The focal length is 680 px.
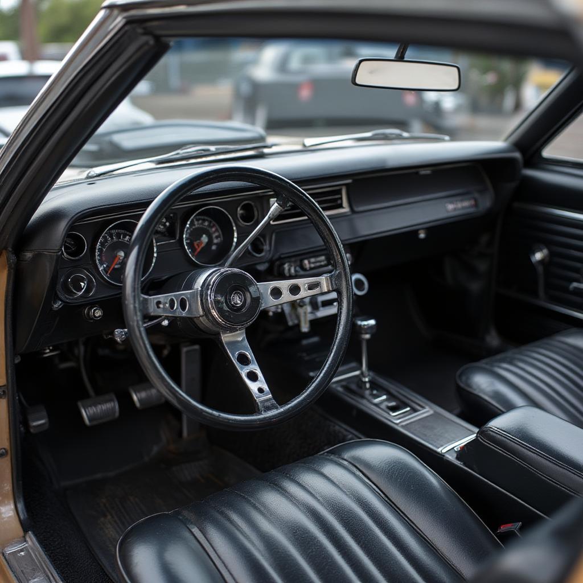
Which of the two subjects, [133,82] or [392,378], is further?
[392,378]

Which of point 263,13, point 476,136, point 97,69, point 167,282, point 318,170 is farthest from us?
point 476,136

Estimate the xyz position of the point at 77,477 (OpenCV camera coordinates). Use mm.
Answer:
(-863, 753, 2734)

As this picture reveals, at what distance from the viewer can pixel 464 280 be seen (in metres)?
3.57

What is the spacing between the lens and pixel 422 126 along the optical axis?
349 inches

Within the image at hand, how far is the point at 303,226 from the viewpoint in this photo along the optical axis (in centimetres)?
253

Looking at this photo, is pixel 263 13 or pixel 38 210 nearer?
pixel 263 13

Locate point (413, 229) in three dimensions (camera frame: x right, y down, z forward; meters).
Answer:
(0.52, -0.27, 2.91)

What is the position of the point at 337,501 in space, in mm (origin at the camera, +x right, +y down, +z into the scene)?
(116, 524, 1688)

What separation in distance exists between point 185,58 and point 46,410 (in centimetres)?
1210

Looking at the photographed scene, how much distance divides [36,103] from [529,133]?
248 cm

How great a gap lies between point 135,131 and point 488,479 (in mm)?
1828

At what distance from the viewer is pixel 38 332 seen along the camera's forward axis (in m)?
2.00

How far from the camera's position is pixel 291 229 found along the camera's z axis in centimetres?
250

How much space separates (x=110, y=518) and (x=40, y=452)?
421 mm

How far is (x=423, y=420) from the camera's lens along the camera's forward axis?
7.95 feet

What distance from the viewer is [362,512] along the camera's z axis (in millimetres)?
1664

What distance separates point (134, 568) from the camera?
147cm

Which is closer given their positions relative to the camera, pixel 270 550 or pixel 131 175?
pixel 270 550

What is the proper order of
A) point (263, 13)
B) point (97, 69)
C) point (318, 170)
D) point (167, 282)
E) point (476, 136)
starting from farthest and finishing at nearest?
point (476, 136) > point (318, 170) > point (167, 282) > point (97, 69) > point (263, 13)

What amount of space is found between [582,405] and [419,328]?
154 centimetres

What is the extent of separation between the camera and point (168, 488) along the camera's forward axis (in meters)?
2.73

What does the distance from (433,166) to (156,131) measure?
45.9 inches
